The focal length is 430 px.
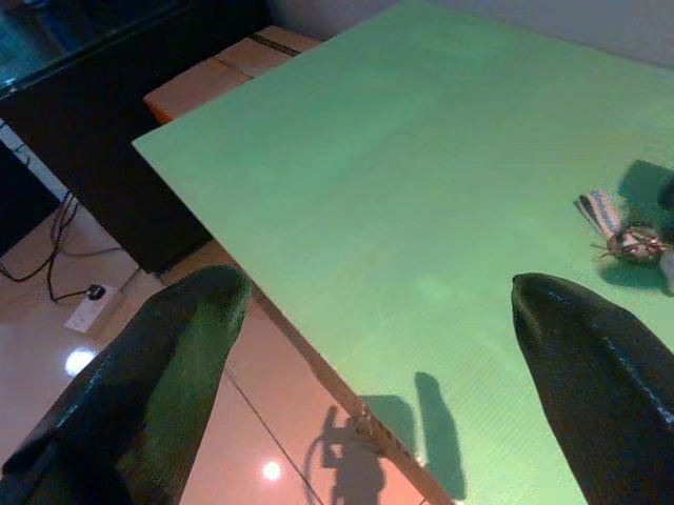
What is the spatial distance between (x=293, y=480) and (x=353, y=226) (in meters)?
0.563

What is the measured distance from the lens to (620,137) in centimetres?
37.8

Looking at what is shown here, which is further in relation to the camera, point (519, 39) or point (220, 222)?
point (519, 39)

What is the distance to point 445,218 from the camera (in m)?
0.350

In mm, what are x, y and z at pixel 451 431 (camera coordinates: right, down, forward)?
(66, 104, 252)

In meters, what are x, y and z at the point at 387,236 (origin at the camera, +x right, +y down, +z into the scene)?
(0.038, -0.016, 0.347)

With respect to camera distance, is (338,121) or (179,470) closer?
(179,470)

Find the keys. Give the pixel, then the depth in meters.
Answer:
[621, 238], 0.305 meters

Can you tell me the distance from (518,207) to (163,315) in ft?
1.074

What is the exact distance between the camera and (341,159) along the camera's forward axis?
0.413 meters

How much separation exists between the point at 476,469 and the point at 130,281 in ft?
3.175

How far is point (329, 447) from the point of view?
0.753 metres

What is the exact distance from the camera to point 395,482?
71.0cm

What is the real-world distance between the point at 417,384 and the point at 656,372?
220 millimetres

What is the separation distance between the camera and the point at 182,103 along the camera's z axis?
0.732 metres

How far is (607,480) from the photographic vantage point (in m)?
0.067

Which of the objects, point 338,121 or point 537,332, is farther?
point 338,121

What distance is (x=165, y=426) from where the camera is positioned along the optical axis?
67 mm
